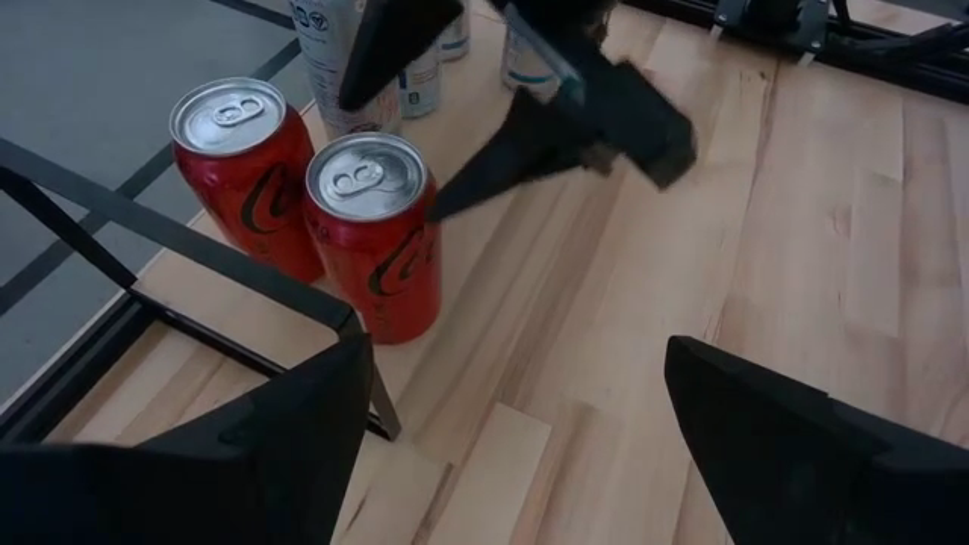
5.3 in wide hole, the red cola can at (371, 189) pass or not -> yep
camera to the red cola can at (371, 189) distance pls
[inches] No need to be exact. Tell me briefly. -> The depth is 8 in.
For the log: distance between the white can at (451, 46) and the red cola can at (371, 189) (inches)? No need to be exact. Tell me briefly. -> ~11 in
